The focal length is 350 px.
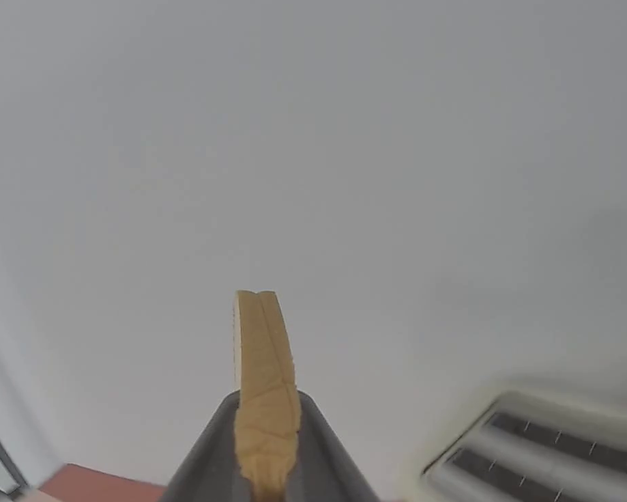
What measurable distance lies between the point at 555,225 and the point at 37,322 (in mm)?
804

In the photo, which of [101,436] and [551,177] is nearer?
[551,177]

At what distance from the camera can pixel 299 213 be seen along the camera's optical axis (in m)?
0.306

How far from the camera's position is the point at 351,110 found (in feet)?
0.863

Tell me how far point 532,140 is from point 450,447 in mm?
231

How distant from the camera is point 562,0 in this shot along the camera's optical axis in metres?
0.184

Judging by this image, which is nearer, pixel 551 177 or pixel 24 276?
pixel 551 177

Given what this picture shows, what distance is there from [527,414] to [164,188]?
38.9 cm

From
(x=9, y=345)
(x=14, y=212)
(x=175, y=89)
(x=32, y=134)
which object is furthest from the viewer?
(x=9, y=345)

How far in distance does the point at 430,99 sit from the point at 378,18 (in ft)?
0.241

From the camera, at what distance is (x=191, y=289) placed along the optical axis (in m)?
0.380

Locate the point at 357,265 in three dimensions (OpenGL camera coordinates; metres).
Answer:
(0.037, -0.012, -0.301)

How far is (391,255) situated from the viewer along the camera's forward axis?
0.946ft

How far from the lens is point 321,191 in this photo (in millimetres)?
293

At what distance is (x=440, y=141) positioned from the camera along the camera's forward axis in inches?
9.76

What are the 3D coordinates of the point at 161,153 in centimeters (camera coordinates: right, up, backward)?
(-15.9, 10.1, -34.1)

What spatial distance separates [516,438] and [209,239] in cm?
31.6

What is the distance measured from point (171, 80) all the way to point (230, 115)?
82 mm

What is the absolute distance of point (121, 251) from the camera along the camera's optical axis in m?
0.408

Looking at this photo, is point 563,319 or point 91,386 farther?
point 91,386

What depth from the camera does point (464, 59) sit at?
223 mm

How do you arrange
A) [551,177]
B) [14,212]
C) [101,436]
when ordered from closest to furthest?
[551,177] → [14,212] → [101,436]

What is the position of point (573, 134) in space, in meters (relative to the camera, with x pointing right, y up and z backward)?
(0.185, 0.076, -0.213)
